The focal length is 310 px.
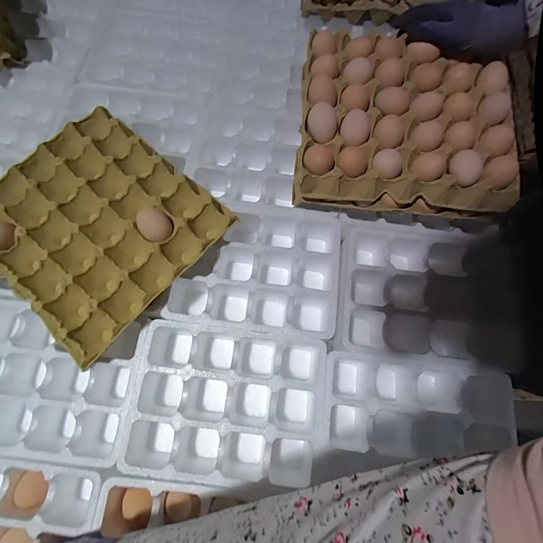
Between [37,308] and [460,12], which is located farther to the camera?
[460,12]

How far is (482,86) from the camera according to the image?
455 mm

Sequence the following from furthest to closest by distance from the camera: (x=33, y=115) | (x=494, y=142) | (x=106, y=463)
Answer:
(x=33, y=115) → (x=494, y=142) → (x=106, y=463)

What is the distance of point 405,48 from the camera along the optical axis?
0.473 metres

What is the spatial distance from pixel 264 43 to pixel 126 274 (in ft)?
1.701

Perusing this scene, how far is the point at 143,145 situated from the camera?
0.479 meters

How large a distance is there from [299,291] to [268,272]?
9.5 cm

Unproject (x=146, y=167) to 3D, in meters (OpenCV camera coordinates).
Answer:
(-0.195, -0.161, 0.490)

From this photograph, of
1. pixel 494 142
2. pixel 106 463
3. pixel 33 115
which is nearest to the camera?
pixel 106 463

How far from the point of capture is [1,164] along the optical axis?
0.509 meters

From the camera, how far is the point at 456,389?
419 millimetres

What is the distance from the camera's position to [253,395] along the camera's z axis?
46.7cm

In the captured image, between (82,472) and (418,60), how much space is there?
0.720m

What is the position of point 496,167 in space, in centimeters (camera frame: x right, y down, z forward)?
(29.8, -13.7, 41.6)

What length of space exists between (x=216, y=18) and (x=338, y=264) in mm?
543

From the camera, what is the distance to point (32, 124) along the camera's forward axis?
536 millimetres

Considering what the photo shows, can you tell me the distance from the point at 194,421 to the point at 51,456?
17.3 cm

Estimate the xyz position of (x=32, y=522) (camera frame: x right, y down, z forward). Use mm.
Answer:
(-274, 288, 361)

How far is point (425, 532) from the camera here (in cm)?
16.5

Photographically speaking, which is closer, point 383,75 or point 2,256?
point 2,256

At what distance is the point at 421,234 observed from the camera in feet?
1.561

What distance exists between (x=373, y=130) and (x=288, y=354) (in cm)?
34.7

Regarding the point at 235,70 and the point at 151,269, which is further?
the point at 235,70
